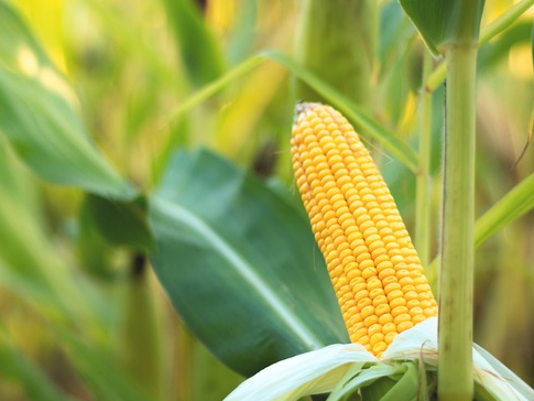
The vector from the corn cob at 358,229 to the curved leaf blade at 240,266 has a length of 20.0 centimeters.
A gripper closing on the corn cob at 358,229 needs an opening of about 5.3 centimeters.
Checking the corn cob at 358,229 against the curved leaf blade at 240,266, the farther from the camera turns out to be the curved leaf blade.
